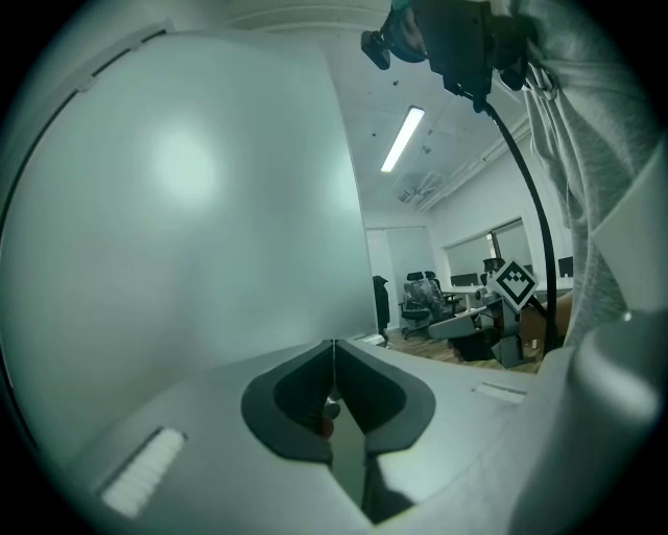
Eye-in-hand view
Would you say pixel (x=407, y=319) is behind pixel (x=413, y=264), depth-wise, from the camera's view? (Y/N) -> N
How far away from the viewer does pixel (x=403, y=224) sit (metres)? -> Maybe 3.52 metres.
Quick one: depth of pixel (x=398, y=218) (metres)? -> Roughly 3.54 metres.
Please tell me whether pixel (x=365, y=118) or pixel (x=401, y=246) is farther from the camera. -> Pixel (x=401, y=246), it's more distant.
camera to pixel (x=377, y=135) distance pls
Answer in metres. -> Its depth is about 2.11 metres.
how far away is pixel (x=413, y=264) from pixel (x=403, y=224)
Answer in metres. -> 1.01 metres
